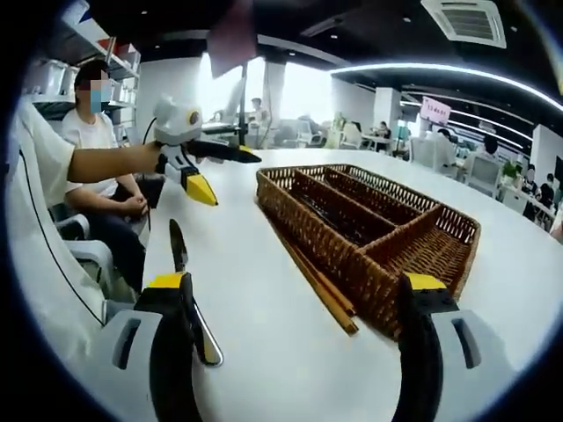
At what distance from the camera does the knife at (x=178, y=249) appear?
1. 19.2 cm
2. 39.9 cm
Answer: 1
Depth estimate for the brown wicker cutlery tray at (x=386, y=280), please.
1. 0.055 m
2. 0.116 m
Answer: 2
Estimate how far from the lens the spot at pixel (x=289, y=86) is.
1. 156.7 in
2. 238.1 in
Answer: 1
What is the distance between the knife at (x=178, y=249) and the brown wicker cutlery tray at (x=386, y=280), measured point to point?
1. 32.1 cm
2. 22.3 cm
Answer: 2
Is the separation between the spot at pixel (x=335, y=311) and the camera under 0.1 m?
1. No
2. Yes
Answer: 1
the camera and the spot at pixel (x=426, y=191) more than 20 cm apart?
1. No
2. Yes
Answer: 2
